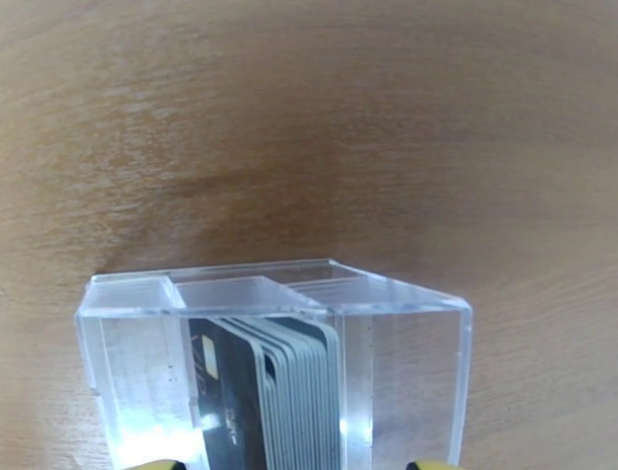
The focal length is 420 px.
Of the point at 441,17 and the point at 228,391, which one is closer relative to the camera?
the point at 228,391

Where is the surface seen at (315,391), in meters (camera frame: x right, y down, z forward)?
(0.001, 0.034, 0.087)

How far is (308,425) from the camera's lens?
87mm

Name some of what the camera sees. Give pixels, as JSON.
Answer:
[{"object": "clear plastic box", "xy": [405, 369]}]

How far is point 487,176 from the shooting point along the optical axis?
150 millimetres

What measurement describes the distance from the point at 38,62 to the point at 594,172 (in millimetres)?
246

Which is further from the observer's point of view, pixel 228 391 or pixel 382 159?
pixel 382 159

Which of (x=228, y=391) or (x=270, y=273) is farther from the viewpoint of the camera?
(x=270, y=273)

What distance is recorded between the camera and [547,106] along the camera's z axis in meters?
0.150

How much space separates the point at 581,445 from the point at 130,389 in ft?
0.739

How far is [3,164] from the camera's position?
13.5 centimetres

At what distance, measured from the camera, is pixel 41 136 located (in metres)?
0.136

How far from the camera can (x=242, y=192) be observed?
0.144 m

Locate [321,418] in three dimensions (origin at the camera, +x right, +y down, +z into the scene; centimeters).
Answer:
(0.3, 4.1, 8.7)

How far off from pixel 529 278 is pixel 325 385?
0.363 ft

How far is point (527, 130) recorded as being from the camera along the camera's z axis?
15.0cm

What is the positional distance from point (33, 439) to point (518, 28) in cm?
28.8

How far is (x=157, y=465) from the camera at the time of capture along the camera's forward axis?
7.7 cm
